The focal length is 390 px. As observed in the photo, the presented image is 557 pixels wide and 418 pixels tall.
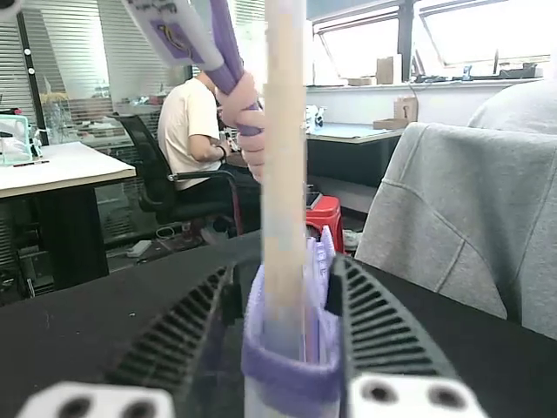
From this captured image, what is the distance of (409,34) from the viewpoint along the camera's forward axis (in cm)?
262.7

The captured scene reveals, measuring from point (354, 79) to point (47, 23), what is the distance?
2.03m

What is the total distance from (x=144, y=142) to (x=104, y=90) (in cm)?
86.9

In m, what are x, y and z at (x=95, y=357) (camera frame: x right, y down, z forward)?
(-0.189, 0.163, 0.423)

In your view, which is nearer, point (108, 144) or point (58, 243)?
point (58, 243)

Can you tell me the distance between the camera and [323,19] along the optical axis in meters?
3.11

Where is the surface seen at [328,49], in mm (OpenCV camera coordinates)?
(444, -1239, 3150)

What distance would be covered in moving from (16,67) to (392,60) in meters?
2.29

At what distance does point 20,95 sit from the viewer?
2138mm

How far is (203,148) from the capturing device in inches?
67.02

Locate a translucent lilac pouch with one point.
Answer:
(287, 370)

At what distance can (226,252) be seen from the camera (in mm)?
639

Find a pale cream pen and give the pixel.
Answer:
[284, 174]

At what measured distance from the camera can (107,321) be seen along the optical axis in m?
0.48

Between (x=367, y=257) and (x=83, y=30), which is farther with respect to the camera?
(x=83, y=30)

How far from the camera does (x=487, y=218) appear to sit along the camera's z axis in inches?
19.23

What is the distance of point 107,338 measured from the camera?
17.78 inches

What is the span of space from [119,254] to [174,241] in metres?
0.29

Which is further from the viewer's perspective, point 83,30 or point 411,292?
point 83,30
